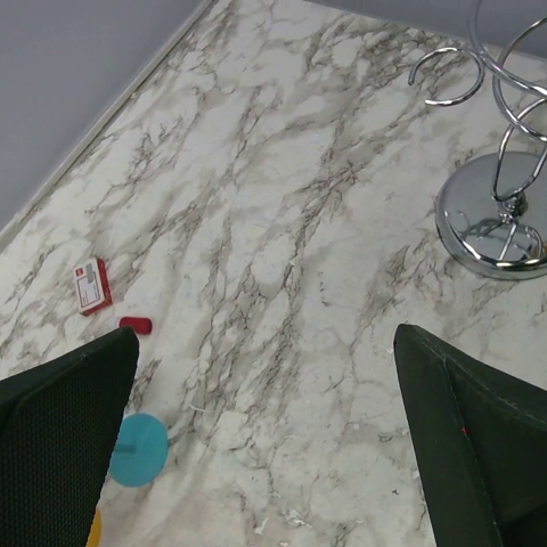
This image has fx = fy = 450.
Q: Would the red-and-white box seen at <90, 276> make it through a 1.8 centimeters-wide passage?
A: no
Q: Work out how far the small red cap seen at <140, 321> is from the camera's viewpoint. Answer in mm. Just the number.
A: 522
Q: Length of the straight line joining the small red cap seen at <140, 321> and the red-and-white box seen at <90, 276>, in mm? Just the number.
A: 105
